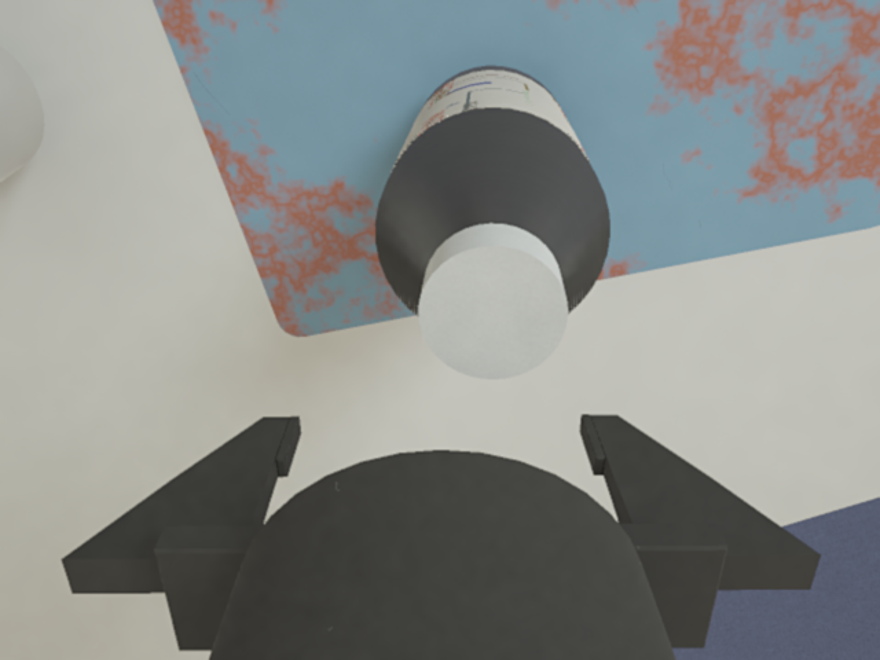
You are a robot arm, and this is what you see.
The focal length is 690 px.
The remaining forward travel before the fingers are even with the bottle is 13 mm.
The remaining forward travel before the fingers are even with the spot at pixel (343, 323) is 148 mm.
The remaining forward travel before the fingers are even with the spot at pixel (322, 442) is 152 mm.
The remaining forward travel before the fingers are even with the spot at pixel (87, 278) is 155 mm.
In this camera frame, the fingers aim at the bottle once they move up.
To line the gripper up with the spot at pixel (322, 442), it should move 58 mm to the left and 112 mm down.
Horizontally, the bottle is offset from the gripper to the right.
